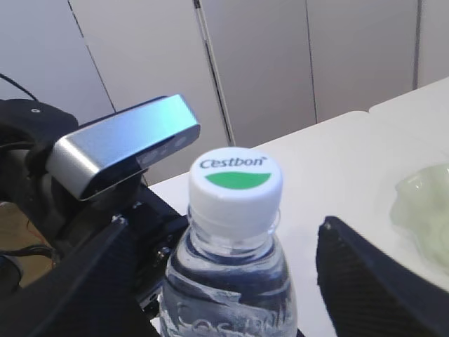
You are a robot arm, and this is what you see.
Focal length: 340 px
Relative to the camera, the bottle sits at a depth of 5 in.
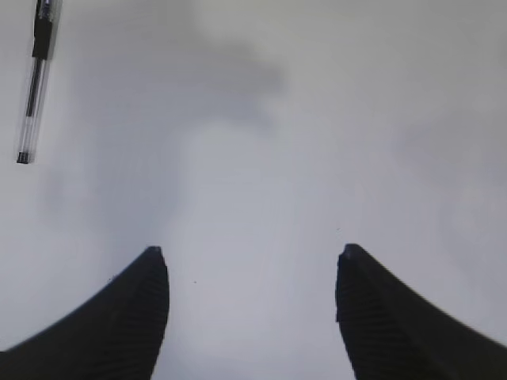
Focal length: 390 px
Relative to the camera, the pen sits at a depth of 12 in.
